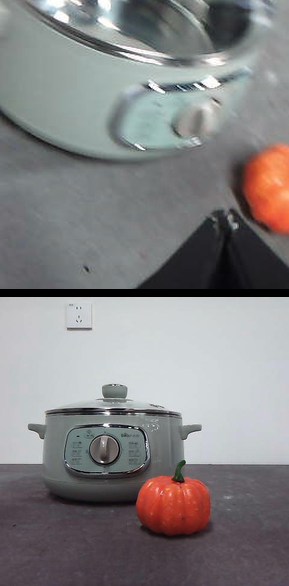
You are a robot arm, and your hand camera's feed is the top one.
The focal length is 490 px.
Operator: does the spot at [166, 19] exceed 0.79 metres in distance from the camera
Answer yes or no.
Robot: no
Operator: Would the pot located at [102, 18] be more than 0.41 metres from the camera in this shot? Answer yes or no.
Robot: yes
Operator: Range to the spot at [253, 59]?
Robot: 0.385 metres
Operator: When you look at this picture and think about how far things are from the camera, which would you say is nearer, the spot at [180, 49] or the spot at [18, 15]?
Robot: the spot at [18, 15]
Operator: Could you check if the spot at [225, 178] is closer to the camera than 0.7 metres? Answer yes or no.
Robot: yes
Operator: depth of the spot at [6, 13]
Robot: 0.349 metres
